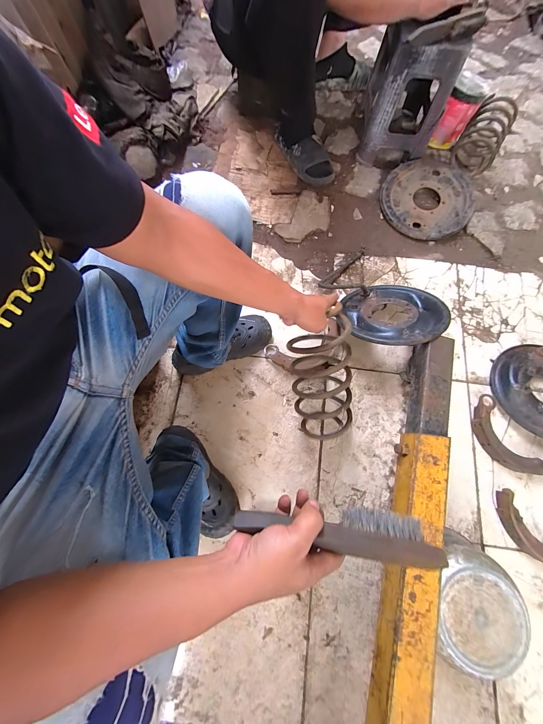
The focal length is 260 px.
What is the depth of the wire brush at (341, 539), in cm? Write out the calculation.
Opposite edges: (234, 517), (446, 558)
Actual span parallel to the image plane ≈ 23.7 cm
Span in pixels = √((446 - 234)² + (558 - 517)²) = 216 px
Depth = focal length · actual span / span in pixels = 260 · 23.7 / 216 = 28.5 cm
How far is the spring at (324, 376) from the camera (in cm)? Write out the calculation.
Opposite edges: (335, 317), (339, 435)
Actual span parallel to the image plane ≈ 26.9 cm
Span in pixels = √((339 - 335)² + (435 - 317)²) = 118 px
Depth = focal length · actual span / span in pixels = 260 · 26.9 / 118 = 59.3 cm
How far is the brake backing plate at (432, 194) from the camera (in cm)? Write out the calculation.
Opposite edges: (379, 199), (474, 199)
Actual span parallel to the image plane ≈ 32.7 cm
Span in pixels = 474 - 379 = 95 px
Depth = focal length · actual span / span in pixels = 260 · 32.7 / 95 = 89.5 cm
